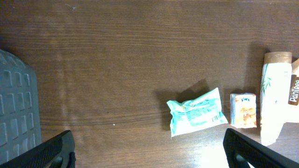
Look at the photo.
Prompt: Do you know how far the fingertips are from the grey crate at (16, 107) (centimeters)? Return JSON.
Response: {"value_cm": 23.8}

